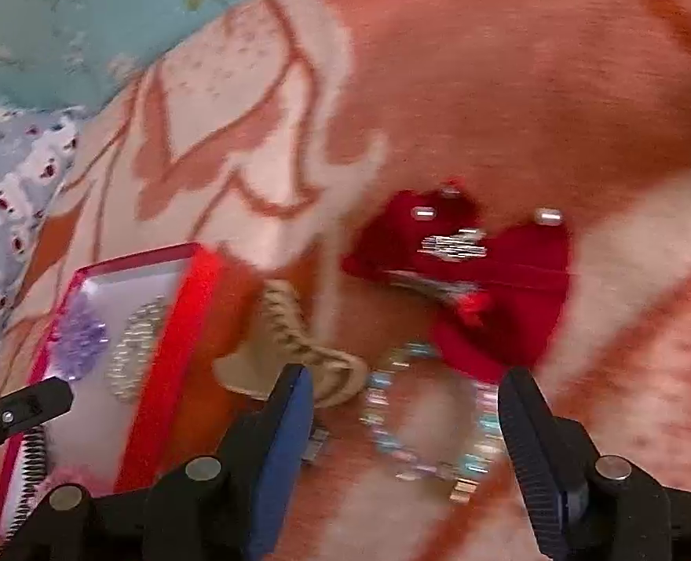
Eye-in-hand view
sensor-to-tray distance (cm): 30.2
